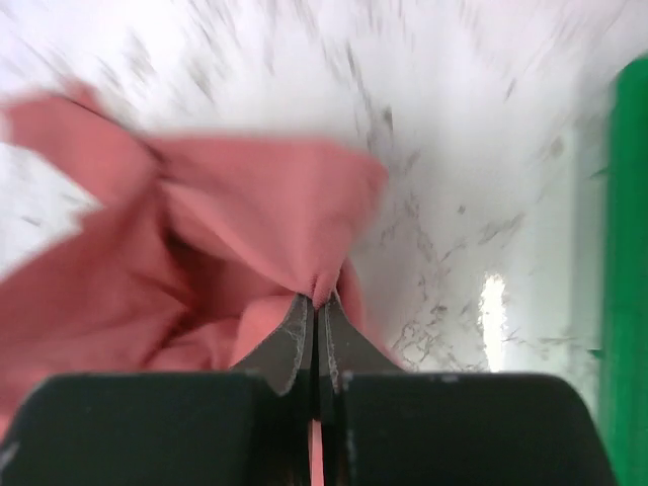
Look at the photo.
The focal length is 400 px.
Q1. Assess if the surface at [48, 209] is at a larger distance from the camera than the surface at [423, 291]. True or false?
A1. True.

Q2. What's the camera depth reading for the surface at [353, 338]? Give it in centimetres.
A2. Approx. 9.6 cm.

Q3. Tell me how far into the scene the surface at [245, 89] sits, measured from the camera. Give it in centimetres.
A3. Approx. 39.2 cm.

Q4. How far from the camera would you say the surface at [396, 195] is? Give it in centimetres.
A4. Approx. 34.5 cm.

Q5. Along the viewing direction, how far away is the surface at [91, 22]? Give it in centimetres.
A5. Approx. 45.6 cm.

Q6. The surface at [494, 249] — depth? Give it in centimetres.
A6. Approx. 32.0 cm.

